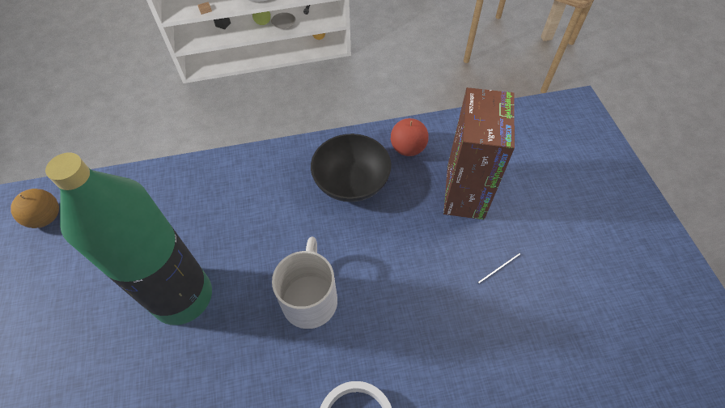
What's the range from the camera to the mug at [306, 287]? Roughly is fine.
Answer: 68 cm
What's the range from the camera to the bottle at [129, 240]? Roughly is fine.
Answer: 47 cm
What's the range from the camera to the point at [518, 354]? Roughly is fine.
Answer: 63 cm
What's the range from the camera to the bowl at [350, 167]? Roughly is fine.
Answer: 79 cm
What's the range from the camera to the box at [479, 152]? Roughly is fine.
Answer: 61 cm
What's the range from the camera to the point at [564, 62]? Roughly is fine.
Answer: 222 cm
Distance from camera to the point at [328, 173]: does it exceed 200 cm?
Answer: nope
